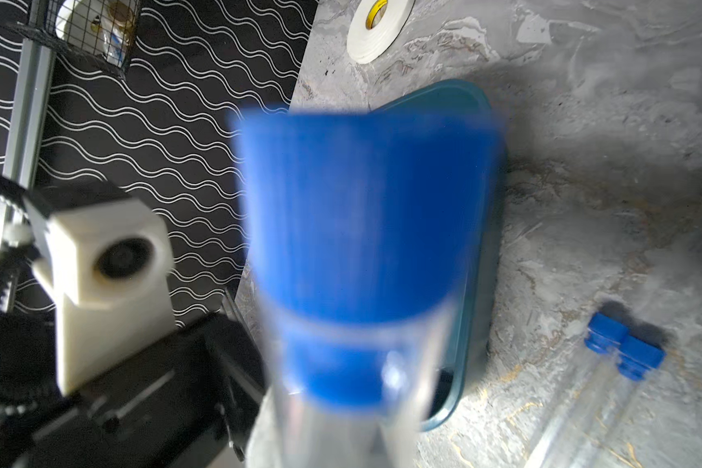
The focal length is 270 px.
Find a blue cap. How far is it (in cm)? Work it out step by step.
Location: (642, 356)
Edges: (629, 378), (646, 343)
Size in the image = sqrt((646 - 629)**2 + (378 - 343)**2) = 39 px
Real size ~ 2.0 cm
Depth = focal length * real size / size in the image = 270 * 2.0 / 39 = 13.8 cm
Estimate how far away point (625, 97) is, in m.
0.176
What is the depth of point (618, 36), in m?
0.185
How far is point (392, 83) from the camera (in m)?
0.355
